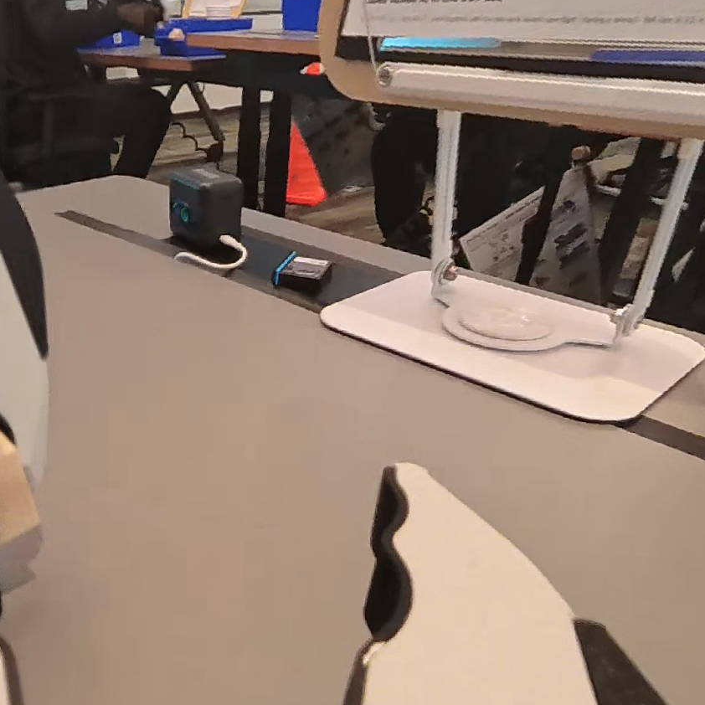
- Which one's further back, the point at <405, 389> or the point at <686, 507>?
= point at <405, 389>
- Find the depth of the point at <64, 625>. Give it in centimeters. A rough figure will do. Just the number.
= 23
- please estimate depth for the point at <265, 71>
Give it in centimeters. A rough figure will do. Just the number.
= 232
- The point at <304, 511> or the point at <175, 244>, farther from camera?
= point at <175, 244>
- Kindly provide the distance between the point at <64, 625> and the point at <405, 389>. Give it in centimeters. A rough figure will do. Just the number.
= 27
